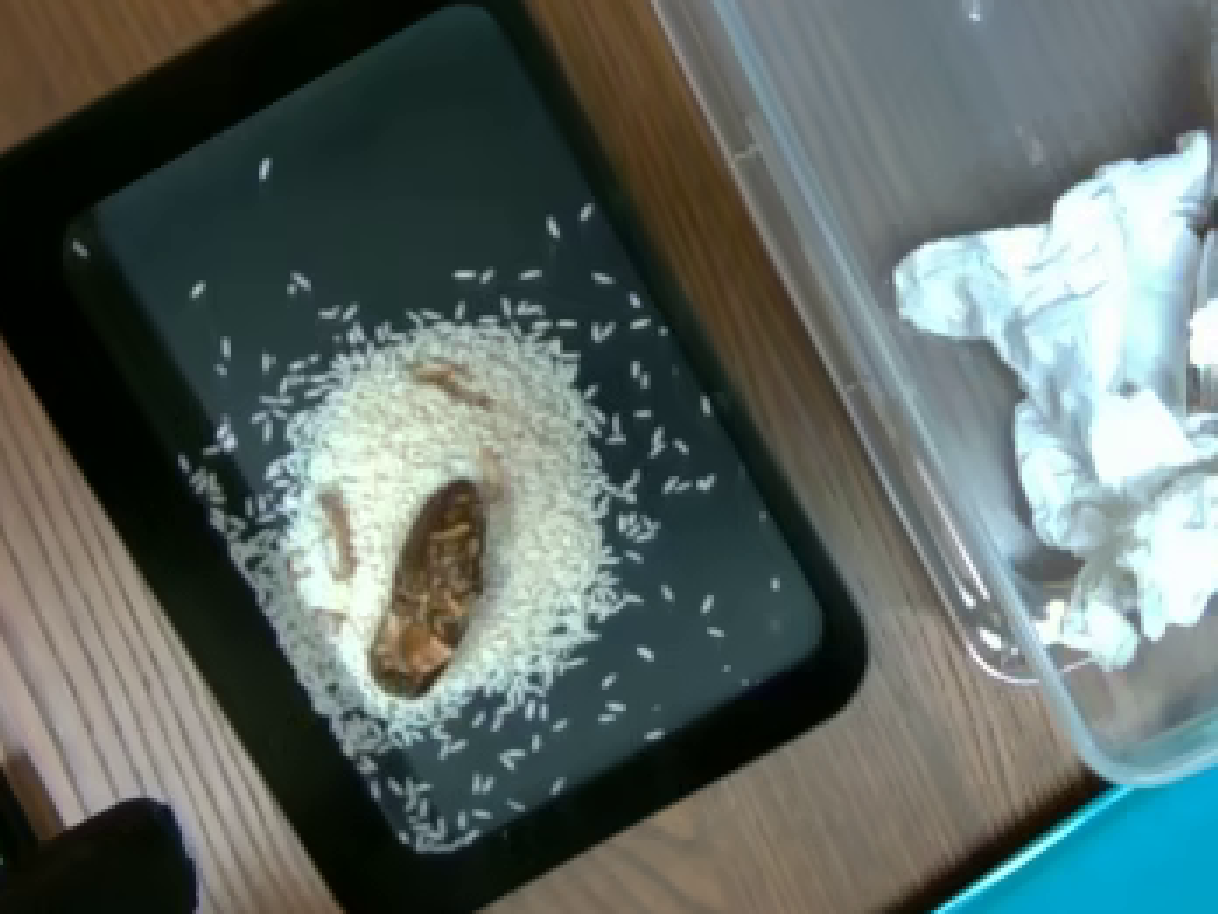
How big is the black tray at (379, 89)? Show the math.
Actual size ≈ 28.2 cm
Edge pixels: (196, 50), (622, 826)
Apparent size = sqrt((622 - 196)^2 + (826 - 50)^2) = 885 px
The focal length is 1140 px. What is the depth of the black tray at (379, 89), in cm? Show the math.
Distance = focal length * actual size / apparent size = 1140 * 28.2 / 885 = 36.3 cm
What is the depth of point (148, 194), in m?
0.368
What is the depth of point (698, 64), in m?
0.372
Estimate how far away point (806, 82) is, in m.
0.376
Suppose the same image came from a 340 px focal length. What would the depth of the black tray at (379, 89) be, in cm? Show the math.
Distance = focal length * actual size / apparent size = 340 * 28.2 / 885 = 10.8 cm
